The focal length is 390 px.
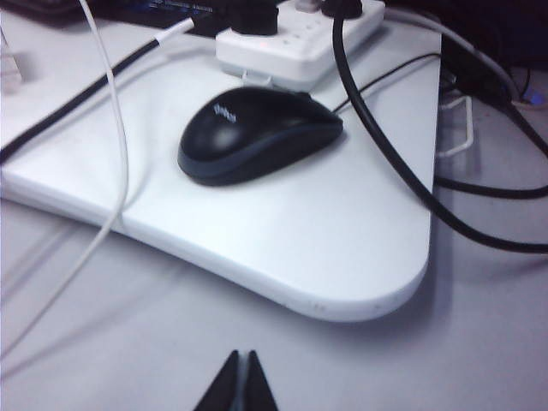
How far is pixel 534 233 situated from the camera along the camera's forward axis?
0.934 feet

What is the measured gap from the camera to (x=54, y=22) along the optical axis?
0.40 metres

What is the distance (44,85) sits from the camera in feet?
1.00

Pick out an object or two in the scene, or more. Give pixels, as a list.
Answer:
- white cable [121,130]

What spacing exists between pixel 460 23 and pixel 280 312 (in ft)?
1.39

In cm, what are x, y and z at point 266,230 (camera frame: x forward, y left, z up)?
(19.6, 0.6, -1.3)

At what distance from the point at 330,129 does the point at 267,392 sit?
0.19m

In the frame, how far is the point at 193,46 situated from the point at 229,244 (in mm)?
254

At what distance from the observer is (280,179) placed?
226mm

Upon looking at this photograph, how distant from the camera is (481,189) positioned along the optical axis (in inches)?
12.21

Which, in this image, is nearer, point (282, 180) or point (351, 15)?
point (282, 180)

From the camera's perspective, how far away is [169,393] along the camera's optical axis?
18.4 cm

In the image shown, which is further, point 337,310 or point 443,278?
point 443,278

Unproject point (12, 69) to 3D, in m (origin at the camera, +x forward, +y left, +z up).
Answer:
(0.301, 0.206, 0.104)

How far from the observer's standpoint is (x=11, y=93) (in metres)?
0.29

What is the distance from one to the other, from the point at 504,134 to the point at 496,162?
56mm

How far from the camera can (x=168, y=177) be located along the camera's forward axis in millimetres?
224

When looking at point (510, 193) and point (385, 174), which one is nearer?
point (385, 174)
